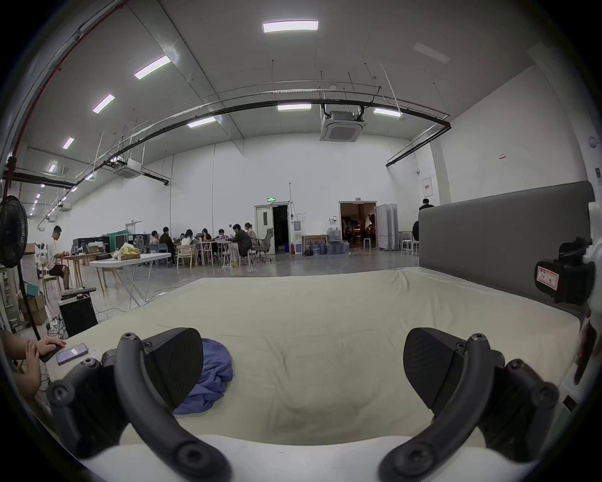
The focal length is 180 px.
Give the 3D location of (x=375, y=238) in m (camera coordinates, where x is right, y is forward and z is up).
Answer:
(3.427, 7.849, 0.156)

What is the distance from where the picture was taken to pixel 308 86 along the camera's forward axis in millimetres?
4040

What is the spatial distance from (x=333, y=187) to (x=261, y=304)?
22.951 feet

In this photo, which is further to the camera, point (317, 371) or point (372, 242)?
point (372, 242)

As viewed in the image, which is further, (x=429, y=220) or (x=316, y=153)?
(x=316, y=153)

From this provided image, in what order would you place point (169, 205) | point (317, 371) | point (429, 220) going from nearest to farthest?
point (317, 371)
point (429, 220)
point (169, 205)

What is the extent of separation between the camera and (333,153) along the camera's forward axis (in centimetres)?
709.0

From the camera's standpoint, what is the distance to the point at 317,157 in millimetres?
7093

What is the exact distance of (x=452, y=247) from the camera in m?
0.937

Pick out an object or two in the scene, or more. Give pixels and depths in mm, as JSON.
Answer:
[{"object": "shirt", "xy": [212, 375], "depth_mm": 287}]

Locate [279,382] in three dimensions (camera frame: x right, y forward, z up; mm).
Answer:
(-51, 334, -331)

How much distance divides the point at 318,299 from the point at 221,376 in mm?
642

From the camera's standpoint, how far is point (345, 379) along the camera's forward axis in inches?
13.04

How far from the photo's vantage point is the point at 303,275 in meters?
3.752

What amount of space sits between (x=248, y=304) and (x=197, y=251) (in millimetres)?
5078

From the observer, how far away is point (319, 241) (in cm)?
684.9

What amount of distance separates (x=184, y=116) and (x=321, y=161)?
5.688 meters

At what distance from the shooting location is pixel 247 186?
7.098 meters
